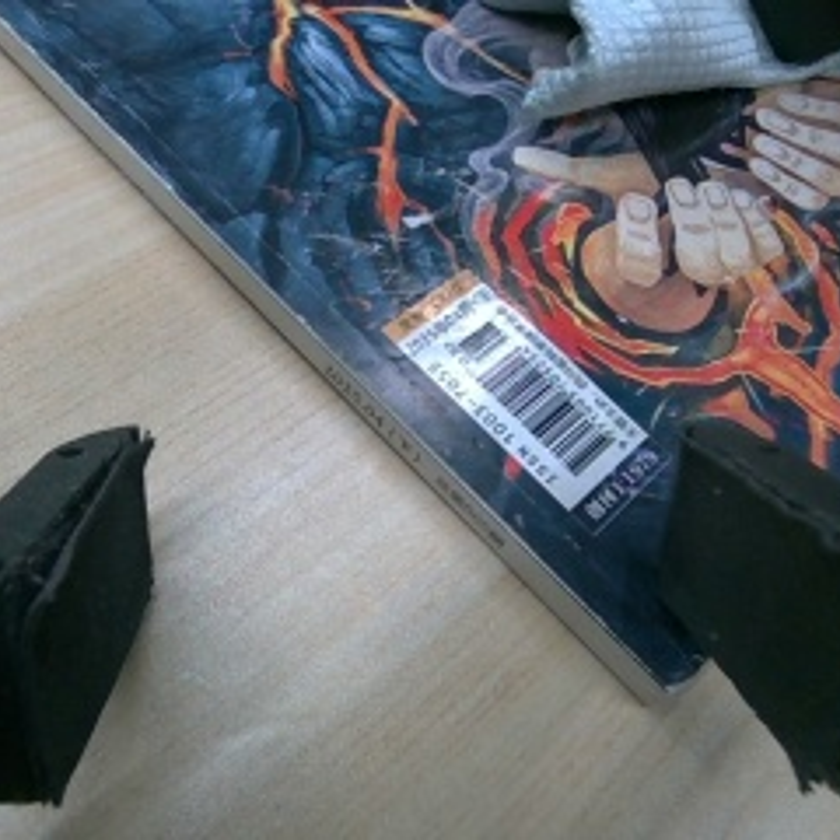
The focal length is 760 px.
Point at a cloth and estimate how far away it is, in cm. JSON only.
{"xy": [652, 47], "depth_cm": 14.3}
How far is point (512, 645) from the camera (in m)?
0.105
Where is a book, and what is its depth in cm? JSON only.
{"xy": [554, 285], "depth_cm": 12.6}
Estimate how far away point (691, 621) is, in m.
0.085
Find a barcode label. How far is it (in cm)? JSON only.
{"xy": [509, 376], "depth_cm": 11.6}
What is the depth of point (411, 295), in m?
0.122
